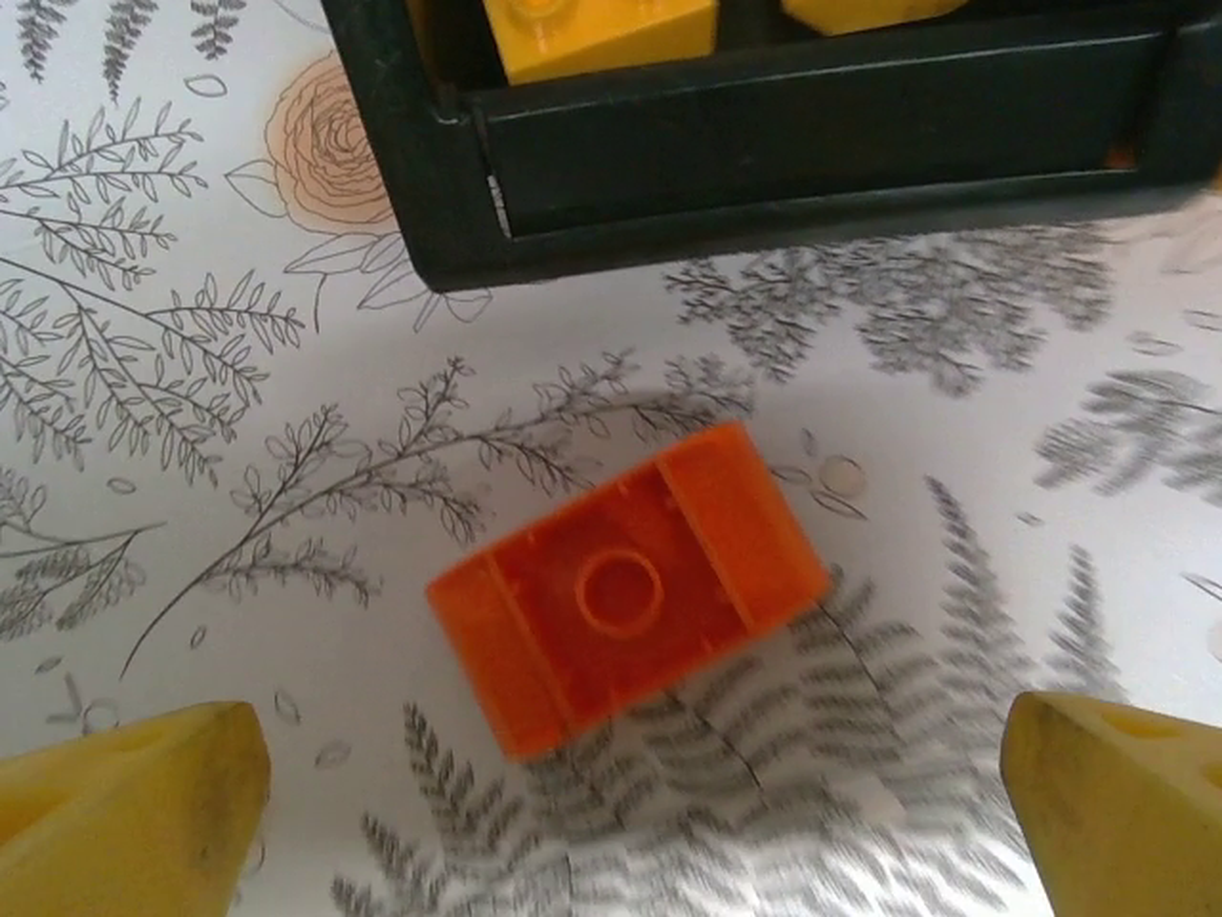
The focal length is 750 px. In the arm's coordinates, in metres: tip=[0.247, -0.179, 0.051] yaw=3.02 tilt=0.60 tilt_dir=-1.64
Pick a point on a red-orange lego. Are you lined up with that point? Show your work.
Red-orange lego: pixel (627, 587)
Going straight down, the gripper lands at: (636, 705)
Error right in the image ~ -0.001 m
Error up in the image ~ 0.017 m
Image right, in the arm's axes = (cos(yaw), sin(yaw)) = (cos(3.02), sin(3.02)) = (-0.993, 0.121)
Image up, in the arm's axes = (-sin(yaw), cos(yaw)) = (-0.121, -0.993)
Move = error right * image right + error up * image up = -0.001 * (-0.993, 0.121) + 0.017 * (-0.121, -0.993) = (-0.001, -0.017) m
New position = tip + move = (0.247, -0.179) + (-0.001, -0.017) = (0.246, -0.196) m
Distance to move = sqrt((-0.001)**2 + (-0.017)**2) = 0.017 m
Lined up (within 0.02 m)? 0.017 < 0.02, so yes
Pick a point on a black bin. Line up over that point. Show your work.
Black bin: pixel (802, 153)
Going straight down, the gripper lands at: (636, 705)
Error right in the image ~ 0.026 m
Error up in the image ~ 0.078 m
Image right, in the arm's axes = (cos(yaw), sin(yaw)) = (cos(3.02), sin(3.02)) = (-0.993, 0.121)
Image up, in the arm's axes = (-sin(yaw), cos(yaw)) = (-0.121, -0.993)
Move = error right * image right + error up * image up = 0.026 * (-0.993, 0.121) + 0.078 * (-0.121, -0.993) = (-0.035, -0.074) m
New position = tip + move = (0.247, -0.179) + (-0.035, -0.074) = (0.212, -0.253) m
Distance to move = sqrt((-0.035)**2 + (-0.074)**2) = 0.082 m
Lined up already (within 0.02 m)? 0.082 >= 0.02, so no
